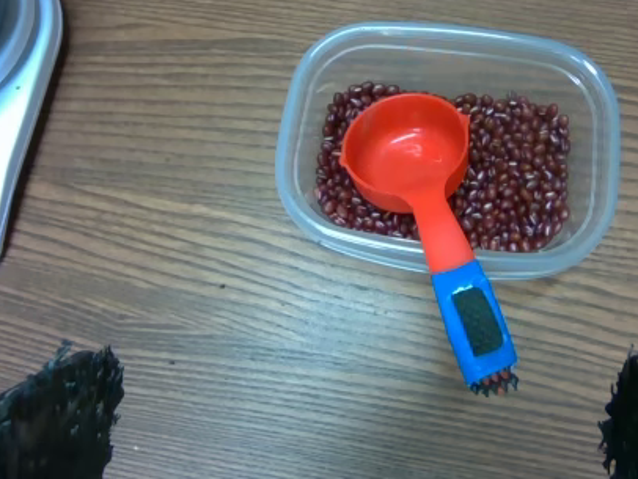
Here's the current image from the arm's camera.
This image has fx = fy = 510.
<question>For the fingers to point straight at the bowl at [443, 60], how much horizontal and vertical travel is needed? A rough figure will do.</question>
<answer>Move 4 cm to the right and 2 cm up to align with the bowl at [443, 60].</answer>
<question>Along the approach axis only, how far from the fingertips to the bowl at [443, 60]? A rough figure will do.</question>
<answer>Still 20 cm.</answer>
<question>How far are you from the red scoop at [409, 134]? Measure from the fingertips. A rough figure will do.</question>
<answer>Approximately 20 cm.</answer>
